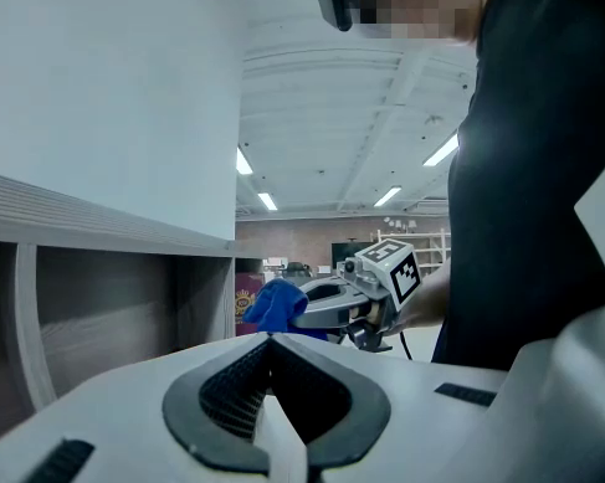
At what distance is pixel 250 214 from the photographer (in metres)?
3.929

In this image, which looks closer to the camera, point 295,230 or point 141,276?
point 141,276

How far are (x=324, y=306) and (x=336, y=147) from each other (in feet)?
9.541

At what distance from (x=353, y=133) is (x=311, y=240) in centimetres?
226.1

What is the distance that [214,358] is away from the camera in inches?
2.77

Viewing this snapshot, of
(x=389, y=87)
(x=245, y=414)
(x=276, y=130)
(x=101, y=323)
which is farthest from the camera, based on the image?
(x=276, y=130)

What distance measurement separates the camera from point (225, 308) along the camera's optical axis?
31.9cm

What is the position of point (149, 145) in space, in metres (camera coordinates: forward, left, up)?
(0.271, 0.293, 0.196)

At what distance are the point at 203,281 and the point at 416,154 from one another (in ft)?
11.681

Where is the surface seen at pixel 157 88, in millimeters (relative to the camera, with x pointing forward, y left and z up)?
(265, 300, 344)

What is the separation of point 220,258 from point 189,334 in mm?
175

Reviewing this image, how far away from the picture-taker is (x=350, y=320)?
8.88 inches

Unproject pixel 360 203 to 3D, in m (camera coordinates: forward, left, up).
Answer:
(4.230, -1.337, 0.871)

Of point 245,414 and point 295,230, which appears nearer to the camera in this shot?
point 245,414

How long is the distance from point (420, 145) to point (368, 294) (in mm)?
3315

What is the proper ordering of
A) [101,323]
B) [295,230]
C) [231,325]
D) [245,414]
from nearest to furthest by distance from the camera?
[245,414] < [101,323] < [231,325] < [295,230]

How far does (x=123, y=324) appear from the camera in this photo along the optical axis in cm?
18.7

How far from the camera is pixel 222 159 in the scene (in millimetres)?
620

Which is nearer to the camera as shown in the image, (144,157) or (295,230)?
(144,157)

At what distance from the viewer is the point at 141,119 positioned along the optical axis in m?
0.238

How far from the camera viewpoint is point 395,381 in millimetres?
60

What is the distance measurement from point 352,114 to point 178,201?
2423mm

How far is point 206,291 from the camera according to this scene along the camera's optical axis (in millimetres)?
324
